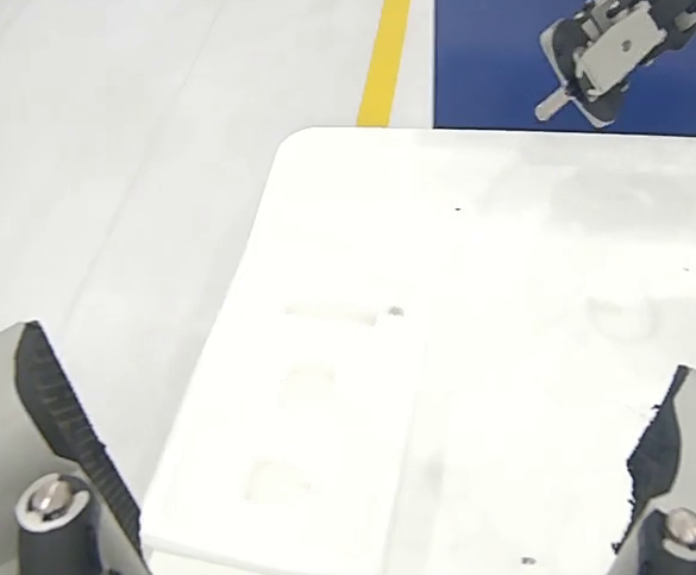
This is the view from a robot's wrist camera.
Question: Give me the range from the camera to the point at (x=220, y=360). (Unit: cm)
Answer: The camera is 53.6 centimeters from the point at (x=220, y=360).

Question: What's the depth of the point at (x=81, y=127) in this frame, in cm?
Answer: I'd say 188.5 centimeters.

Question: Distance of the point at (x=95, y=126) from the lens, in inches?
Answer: 73.9 inches.

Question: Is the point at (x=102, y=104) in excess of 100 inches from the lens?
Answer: No

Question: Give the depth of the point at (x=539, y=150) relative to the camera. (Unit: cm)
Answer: Looks like 71.8 centimeters.

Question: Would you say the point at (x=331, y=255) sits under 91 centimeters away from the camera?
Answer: Yes

